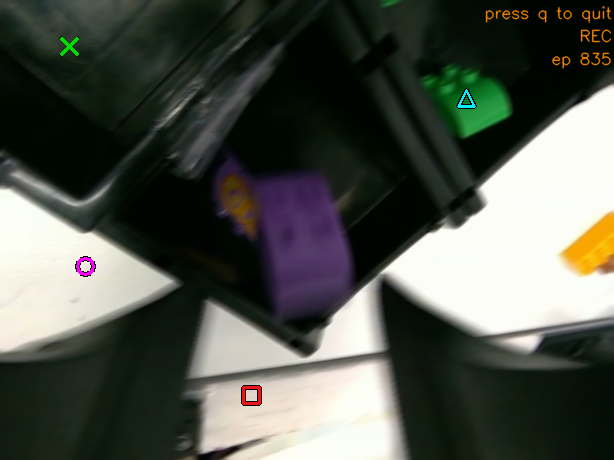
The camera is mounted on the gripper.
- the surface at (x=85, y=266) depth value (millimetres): 223
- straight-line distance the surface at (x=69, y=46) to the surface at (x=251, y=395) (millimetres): 297
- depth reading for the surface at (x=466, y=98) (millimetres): 203
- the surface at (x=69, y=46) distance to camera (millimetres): 161
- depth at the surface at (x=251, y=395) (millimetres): 341
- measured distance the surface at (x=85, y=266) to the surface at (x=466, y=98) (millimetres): 239
